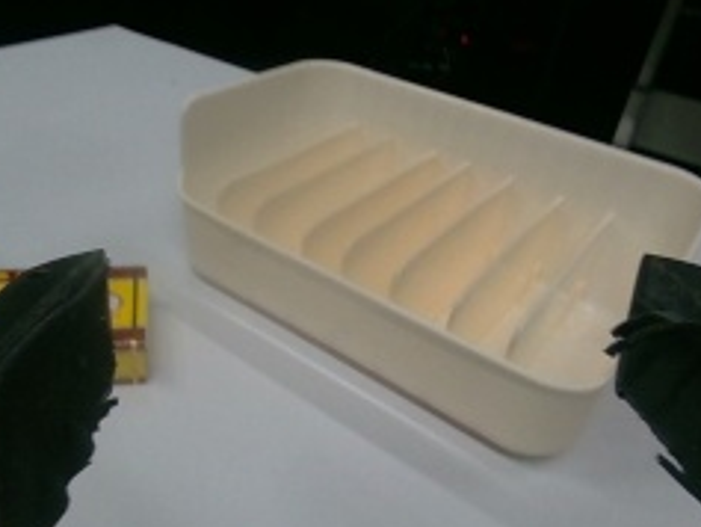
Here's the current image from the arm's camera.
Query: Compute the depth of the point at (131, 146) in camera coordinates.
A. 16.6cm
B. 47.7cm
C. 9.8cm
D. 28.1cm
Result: B. 47.7cm
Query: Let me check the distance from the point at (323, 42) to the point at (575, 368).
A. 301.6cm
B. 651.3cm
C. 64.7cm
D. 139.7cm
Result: D. 139.7cm
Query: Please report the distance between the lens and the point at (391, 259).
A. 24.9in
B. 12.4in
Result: B. 12.4in
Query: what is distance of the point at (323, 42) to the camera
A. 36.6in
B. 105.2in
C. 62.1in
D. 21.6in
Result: C. 62.1in
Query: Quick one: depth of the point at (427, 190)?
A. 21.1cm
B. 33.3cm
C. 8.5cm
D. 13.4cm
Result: B. 33.3cm
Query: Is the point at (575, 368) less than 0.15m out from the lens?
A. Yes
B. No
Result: B. No
